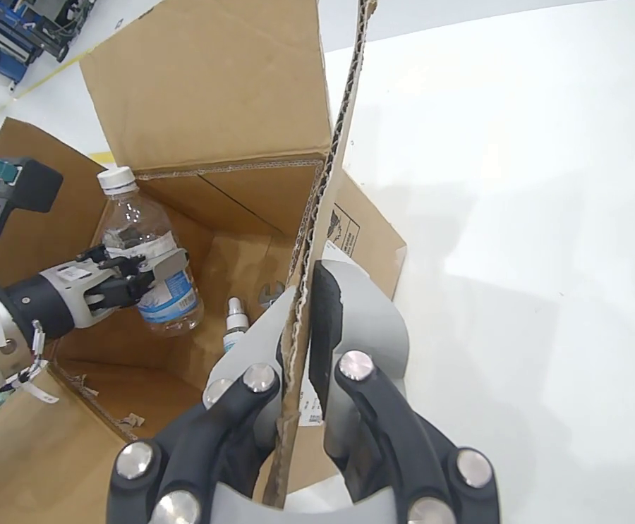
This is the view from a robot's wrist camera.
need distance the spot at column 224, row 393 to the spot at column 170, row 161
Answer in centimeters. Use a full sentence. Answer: A straight line from the spot at column 224, row 393 to the spot at column 170, row 161 would be 25.7 cm long.
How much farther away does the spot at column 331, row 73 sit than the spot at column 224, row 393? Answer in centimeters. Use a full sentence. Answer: Measured from the camera, the spot at column 331, row 73 sits behind the spot at column 224, row 393 by 41.6 cm.
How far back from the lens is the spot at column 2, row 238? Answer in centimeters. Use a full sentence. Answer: The spot at column 2, row 238 has a depth from the camera of 28.8 cm.
